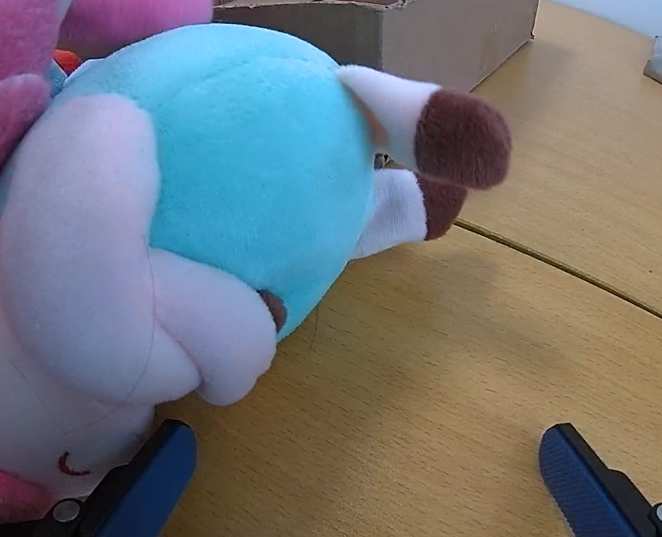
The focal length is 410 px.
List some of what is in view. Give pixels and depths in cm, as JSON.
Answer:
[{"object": "blue-and-pink plush", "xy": [149, 243], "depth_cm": 7.2}, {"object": "cardboard box", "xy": [417, 24], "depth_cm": 15.4}]

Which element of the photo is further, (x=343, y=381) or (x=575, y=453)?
(x=343, y=381)

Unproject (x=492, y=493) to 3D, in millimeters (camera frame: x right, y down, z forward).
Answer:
(44, 62, 95)

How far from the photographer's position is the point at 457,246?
157mm

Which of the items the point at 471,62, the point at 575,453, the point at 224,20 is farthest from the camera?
the point at 471,62

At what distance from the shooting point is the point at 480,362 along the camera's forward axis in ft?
0.403

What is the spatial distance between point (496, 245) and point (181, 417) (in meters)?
0.134

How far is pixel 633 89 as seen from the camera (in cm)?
29.2

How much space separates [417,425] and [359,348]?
31mm

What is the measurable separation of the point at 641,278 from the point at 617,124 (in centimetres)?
16.6

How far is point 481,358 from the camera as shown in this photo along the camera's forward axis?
124 millimetres

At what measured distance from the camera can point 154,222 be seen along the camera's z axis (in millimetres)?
71

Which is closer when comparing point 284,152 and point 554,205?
point 284,152

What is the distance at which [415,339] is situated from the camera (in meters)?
0.131

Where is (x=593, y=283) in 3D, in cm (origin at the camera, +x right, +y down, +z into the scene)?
(10.6, 0.4, 14.2)

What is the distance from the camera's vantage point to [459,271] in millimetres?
149

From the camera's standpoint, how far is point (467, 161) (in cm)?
8.5

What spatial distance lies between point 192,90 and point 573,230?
163mm
